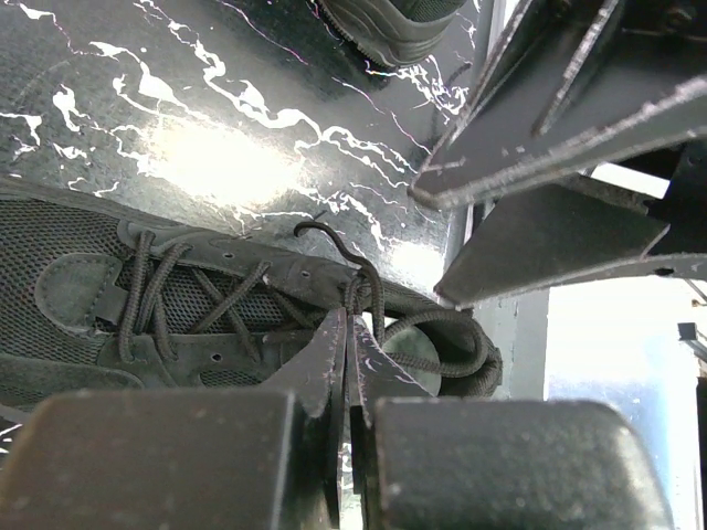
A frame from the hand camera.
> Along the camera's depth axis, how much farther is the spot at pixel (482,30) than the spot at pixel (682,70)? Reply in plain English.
Depth-wise, the spot at pixel (482,30) exceeds the spot at pixel (682,70) by 37.0 centimeters.
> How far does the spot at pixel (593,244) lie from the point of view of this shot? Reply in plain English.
The depth of the spot at pixel (593,244) is 15.4 centimeters.
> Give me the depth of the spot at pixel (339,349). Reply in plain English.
The camera is separated from the spot at pixel (339,349) by 10.9 centimeters.
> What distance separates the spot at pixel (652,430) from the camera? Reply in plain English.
The spot at pixel (652,430) appears at a camera distance of 57.7 centimeters.
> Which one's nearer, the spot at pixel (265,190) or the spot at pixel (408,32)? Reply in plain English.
Measured from the camera, the closer of the spot at pixel (265,190) and the spot at pixel (408,32) is the spot at pixel (265,190).
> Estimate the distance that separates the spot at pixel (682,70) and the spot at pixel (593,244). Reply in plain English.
Taking depth into account, the spot at pixel (682,70) and the spot at pixel (593,244) are 6.3 centimeters apart.
